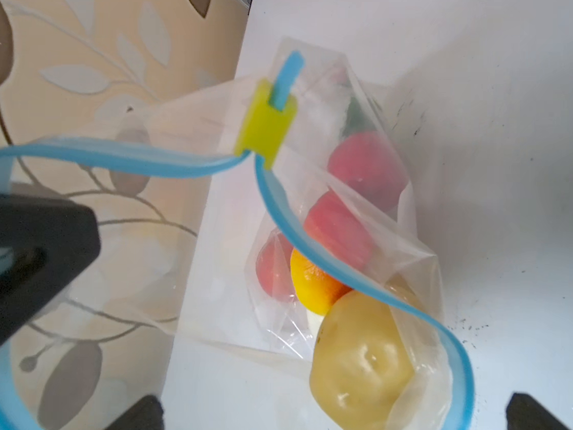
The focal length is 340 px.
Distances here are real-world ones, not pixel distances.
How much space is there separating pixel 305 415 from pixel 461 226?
21.3cm

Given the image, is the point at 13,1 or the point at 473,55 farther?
the point at 13,1

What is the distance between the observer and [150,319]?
1.804 feet

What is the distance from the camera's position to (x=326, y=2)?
1.422 ft

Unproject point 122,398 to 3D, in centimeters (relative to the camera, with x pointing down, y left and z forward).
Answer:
(24.5, 22.8, 52.7)

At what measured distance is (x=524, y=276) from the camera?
8.48 inches

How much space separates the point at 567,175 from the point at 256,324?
31.8 cm

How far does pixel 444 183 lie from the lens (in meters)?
0.270

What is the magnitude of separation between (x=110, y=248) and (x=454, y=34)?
1.591 ft

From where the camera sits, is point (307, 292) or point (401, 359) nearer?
point (401, 359)

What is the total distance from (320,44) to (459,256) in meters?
0.299

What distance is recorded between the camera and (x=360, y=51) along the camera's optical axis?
1.216ft

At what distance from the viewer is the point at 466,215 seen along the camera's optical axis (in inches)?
9.91

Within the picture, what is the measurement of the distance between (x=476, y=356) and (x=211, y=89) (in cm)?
53.3

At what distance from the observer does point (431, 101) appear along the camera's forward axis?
0.970ft

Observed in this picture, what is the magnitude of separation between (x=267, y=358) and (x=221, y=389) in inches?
3.23

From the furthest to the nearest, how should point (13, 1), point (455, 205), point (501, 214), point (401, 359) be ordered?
point (13, 1)
point (455, 205)
point (501, 214)
point (401, 359)

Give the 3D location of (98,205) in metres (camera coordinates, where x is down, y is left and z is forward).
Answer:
(-0.012, 0.243, 0.497)

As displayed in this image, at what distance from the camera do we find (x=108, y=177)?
0.504m

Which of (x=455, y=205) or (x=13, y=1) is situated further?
(x=13, y=1)

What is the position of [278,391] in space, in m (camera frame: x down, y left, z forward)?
(0.165, 0.005, 0.345)

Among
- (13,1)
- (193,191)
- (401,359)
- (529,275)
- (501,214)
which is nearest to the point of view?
(401,359)

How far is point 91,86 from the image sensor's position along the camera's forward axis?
486mm
